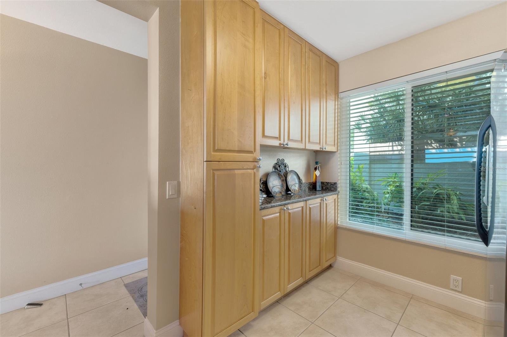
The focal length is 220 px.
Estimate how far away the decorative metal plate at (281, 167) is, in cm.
255.1
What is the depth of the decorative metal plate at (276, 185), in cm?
238.1
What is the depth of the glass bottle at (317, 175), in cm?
288.1
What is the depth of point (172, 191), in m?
1.61
